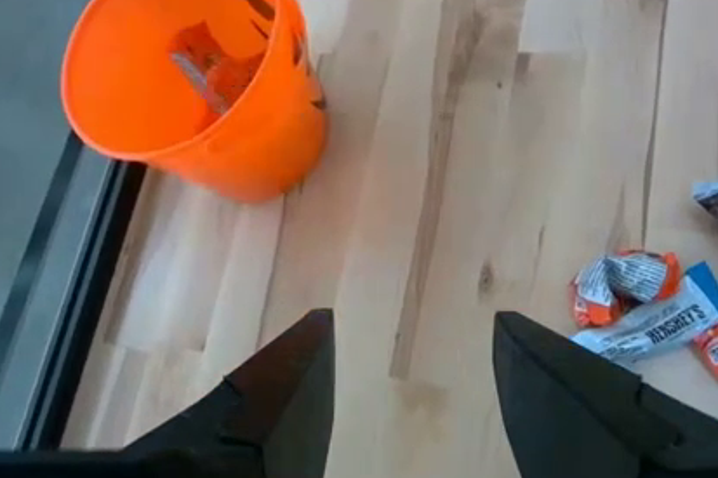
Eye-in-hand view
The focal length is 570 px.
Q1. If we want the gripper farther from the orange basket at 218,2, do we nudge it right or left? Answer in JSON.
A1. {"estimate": "right"}

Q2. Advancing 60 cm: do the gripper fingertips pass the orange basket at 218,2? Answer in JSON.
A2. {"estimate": true}

